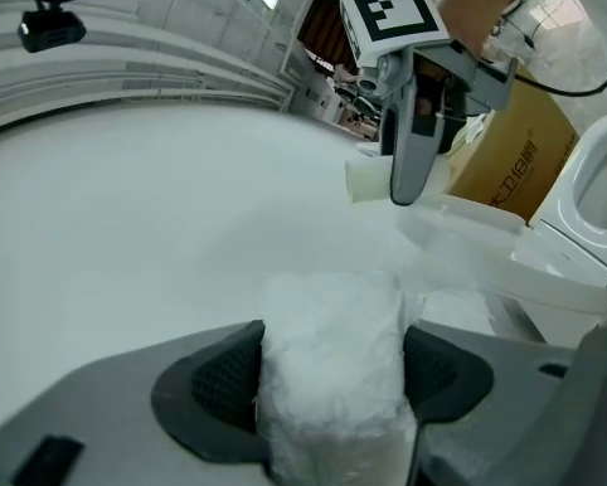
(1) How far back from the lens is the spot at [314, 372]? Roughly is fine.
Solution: Around 3 inches.
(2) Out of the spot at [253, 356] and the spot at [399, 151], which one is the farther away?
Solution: The spot at [399, 151].
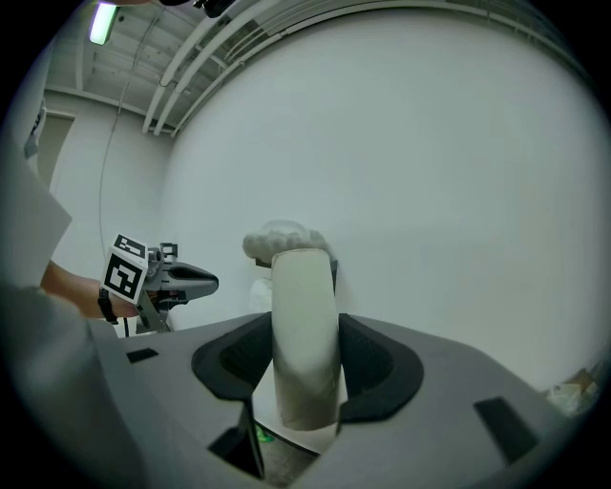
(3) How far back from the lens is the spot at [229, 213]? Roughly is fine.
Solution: Around 19 inches.
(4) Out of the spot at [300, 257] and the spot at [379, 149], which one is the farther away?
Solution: The spot at [379, 149].
